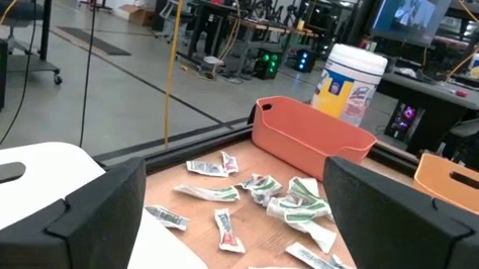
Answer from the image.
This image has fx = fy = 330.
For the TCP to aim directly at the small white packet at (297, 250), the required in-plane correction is 9 centimeters to the right and 20 centimeters down.
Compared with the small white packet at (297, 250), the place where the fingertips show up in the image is higher.
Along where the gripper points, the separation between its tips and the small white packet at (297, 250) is 18 centimeters.
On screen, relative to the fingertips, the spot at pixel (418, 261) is lower.
